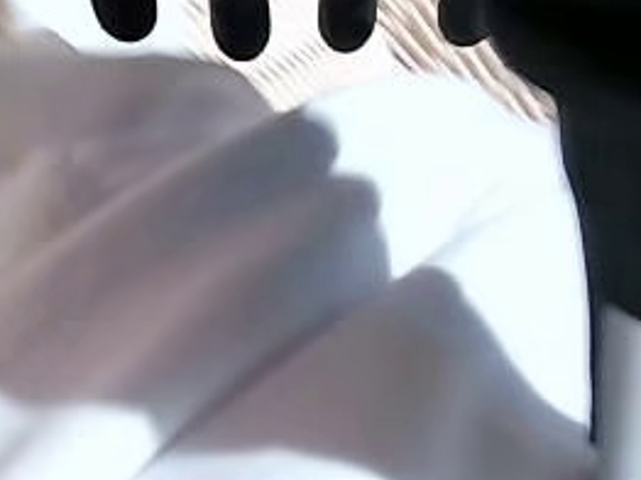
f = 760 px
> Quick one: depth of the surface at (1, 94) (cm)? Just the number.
17.1
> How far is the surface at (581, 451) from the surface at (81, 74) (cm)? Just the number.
12.8
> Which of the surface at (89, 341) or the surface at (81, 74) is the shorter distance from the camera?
surface at (89, 341)
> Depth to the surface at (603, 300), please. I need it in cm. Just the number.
7.2
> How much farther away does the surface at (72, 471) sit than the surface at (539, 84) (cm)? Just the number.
3.6
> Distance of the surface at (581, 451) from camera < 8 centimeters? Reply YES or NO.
NO
